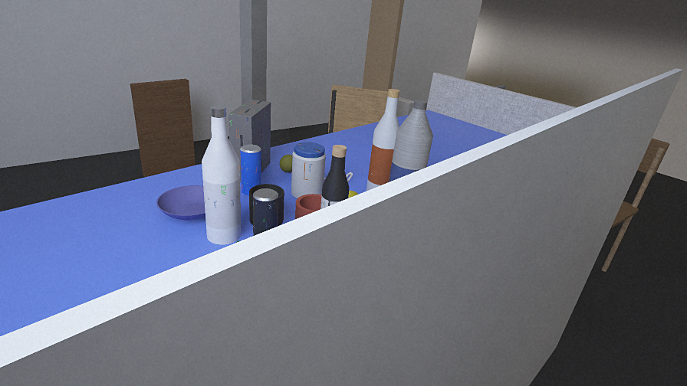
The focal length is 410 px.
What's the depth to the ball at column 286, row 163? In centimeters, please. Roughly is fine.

125 cm.

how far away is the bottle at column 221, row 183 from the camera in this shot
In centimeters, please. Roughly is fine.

85 cm.

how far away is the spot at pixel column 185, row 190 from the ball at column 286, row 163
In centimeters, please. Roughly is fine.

31 cm.

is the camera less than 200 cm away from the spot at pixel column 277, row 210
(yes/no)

Yes.

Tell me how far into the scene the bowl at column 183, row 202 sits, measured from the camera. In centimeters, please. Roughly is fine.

106 cm.

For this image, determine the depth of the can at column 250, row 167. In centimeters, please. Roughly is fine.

108 cm.

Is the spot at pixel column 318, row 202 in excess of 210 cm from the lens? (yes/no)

No.

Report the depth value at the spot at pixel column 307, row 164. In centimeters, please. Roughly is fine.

108 cm.

